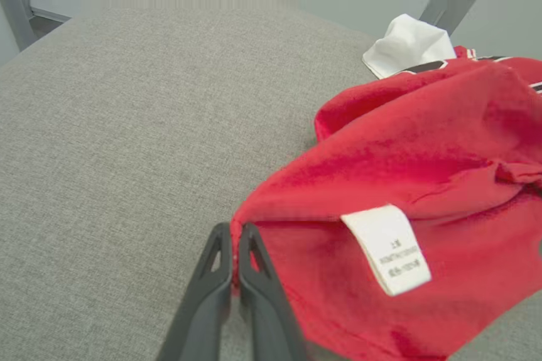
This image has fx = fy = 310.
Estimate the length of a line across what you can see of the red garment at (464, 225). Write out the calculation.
Real size ≈ 16.6 cm
Opposite edges: (360, 86), (521, 300)
Apparent size = sqrt((521 - 360)^2 + (300 - 86)^2) = 268 px
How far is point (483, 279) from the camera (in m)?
0.180
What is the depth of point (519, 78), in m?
0.167
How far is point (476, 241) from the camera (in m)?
0.188
